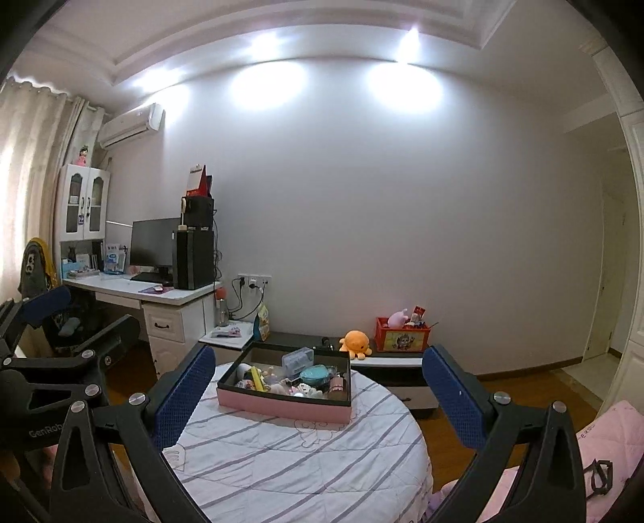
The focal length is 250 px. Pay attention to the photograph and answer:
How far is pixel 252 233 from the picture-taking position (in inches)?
64.56

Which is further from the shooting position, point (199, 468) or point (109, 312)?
point (109, 312)

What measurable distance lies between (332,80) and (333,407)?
6.538 ft

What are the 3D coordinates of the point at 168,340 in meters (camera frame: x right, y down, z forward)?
(-0.857, 0.373, 1.218)

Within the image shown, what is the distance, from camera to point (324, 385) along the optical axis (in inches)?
21.35

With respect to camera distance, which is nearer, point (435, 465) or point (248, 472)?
point (248, 472)

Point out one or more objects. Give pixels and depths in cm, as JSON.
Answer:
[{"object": "teal oval case", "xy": [315, 374], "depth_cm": 56.2}, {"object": "low cabinet", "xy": [387, 362], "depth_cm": 129.7}, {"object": "pink box", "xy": [282, 406], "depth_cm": 44.1}, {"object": "round counter", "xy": [306, 463], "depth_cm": 32.4}, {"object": "yellow marker", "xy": [256, 378], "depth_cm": 49.6}]

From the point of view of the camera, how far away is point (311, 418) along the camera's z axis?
0.438 m

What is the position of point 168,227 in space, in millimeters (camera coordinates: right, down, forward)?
(-1057, -348, 1522)

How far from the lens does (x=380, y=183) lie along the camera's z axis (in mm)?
1525

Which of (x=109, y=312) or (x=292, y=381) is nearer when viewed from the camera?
(x=292, y=381)

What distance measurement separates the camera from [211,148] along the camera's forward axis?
1586 mm

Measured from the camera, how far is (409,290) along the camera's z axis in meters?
1.600

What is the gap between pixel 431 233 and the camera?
1.537 meters

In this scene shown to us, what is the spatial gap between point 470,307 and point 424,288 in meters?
0.426

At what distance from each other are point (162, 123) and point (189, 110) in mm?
307

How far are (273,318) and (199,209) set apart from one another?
2.901ft

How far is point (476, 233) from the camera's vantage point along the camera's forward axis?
150.2 cm
